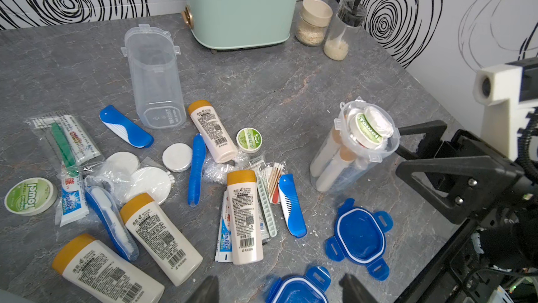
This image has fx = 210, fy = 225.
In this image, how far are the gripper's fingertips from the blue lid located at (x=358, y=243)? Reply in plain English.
Looks like 11.0 inches.
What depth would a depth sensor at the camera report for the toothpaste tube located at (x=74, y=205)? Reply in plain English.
Maybe 10.0 inches.
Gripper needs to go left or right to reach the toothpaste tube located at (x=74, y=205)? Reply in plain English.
Confirmed: left.
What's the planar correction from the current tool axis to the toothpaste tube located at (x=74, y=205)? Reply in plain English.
The gripper should go 9.8 inches to the left and 2.7 inches down.
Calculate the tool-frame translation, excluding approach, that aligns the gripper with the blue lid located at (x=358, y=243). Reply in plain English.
The sideways and vertical offset from the gripper's axis to the blue lid located at (x=358, y=243) is 5.0 inches to the right and 6.6 inches down.
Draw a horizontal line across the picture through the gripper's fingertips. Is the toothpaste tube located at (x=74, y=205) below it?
No.
